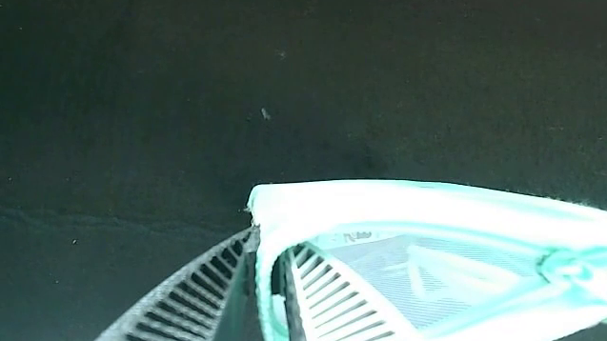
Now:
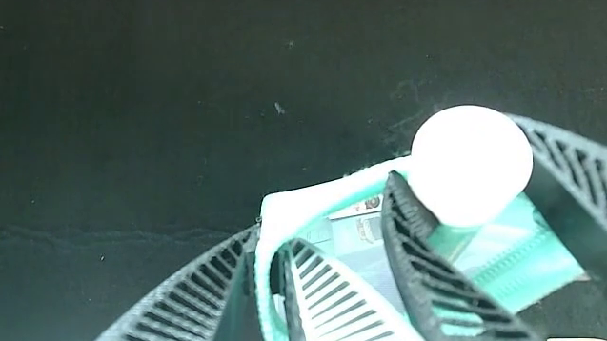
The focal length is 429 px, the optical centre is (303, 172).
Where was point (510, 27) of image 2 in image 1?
[484, 63]
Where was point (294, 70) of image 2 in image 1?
[283, 80]
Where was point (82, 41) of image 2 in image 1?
[79, 29]
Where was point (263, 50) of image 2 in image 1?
[255, 57]
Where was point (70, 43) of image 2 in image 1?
[66, 29]
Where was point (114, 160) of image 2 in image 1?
[98, 147]
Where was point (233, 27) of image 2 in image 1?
[229, 33]
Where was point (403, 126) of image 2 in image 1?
[379, 143]
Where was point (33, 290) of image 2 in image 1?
[0, 268]
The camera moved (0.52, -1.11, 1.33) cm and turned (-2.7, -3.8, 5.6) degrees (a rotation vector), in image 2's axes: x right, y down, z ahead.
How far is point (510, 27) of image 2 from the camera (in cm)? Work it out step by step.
In image 1: (484, 63)
Lens distortion: small
Without the rotation = (484, 63) rotated by (2.7, 3.8, -5.6) degrees = (508, 18)
Parallax in y = 18 - 27 = -9 px, too small to triangulate
Estimated depth: about 32.3 cm
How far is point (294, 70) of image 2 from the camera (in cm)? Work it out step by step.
In image 1: (283, 80)
Lens distortion: small
Without the rotation = (283, 80) rotated by (2.7, 3.8, -5.6) degrees = (301, 60)
Parallax in y = 60 - 70 = -10 px
Pixels from centre = 60 - 172 = -112 px
Depth = (focal length * move down - pixels from centre * move ahead) / parallax = (429 * (-1.11) - (-112) * 1.33) / (-10) = (-476.19 - (-148.96)) / (-10) = -327.23 / (-10) = 32.7 cm
